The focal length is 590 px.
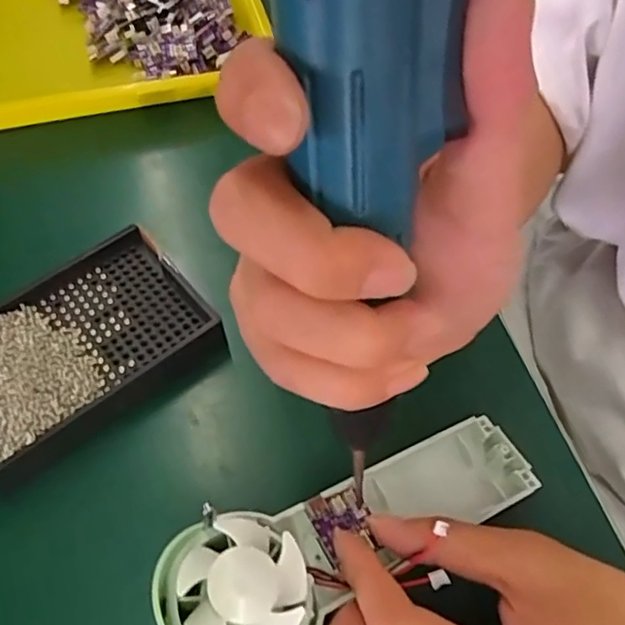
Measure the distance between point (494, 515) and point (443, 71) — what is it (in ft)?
0.657

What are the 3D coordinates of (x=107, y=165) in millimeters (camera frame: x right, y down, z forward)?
(-156, -111, 436)

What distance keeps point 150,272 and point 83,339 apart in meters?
0.055

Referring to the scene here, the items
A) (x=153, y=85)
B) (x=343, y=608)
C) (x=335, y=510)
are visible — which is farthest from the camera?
(x=153, y=85)

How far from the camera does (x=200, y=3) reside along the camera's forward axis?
1.577ft

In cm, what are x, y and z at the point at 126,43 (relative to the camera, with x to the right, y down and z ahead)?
(-14.8, -21.1, 45.5)

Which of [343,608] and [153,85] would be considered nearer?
[343,608]

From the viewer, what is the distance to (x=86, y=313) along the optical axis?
0.321m

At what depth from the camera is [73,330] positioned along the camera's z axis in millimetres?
314

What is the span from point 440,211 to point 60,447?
217 millimetres

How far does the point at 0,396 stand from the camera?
0.280 m

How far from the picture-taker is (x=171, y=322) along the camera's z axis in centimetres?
32.0

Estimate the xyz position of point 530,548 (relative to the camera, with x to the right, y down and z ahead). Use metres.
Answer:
(0.079, 0.087, 0.225)

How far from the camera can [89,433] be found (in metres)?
0.288

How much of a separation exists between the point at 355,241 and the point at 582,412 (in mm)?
294

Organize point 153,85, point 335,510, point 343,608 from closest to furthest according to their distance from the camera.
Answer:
point 343,608
point 335,510
point 153,85

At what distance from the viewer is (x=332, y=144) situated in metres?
0.136

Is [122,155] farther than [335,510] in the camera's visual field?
Yes

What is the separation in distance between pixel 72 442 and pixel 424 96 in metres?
0.235

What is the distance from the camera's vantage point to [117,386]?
28.8 cm

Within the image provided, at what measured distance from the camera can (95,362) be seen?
303mm

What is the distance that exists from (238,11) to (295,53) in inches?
15.39
